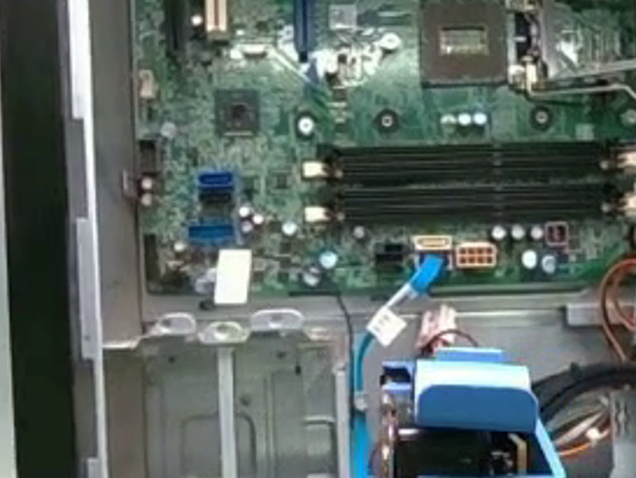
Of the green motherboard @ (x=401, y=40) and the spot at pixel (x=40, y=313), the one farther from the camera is the green motherboard @ (x=401, y=40).
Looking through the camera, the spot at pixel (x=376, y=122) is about 44.7 cm away.
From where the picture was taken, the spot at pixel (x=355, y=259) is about 44.2 cm away.
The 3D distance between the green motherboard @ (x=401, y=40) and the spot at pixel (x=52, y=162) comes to 21.0 cm.
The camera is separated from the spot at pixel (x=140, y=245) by 44.9 cm.
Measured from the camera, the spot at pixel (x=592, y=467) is 43.7 cm away.
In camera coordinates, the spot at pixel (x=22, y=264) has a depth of 29.2 cm.
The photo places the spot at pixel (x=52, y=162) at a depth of 29.6 cm.
